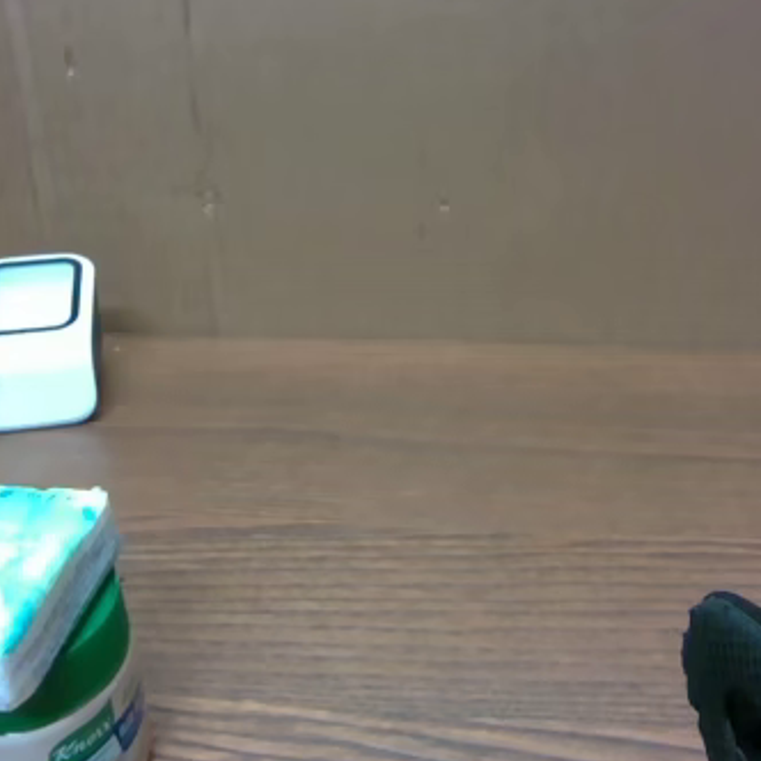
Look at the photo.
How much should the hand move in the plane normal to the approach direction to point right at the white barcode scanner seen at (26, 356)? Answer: left by 0.206 m, then down by 0.133 m
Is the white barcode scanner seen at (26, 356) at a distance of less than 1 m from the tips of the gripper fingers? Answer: yep
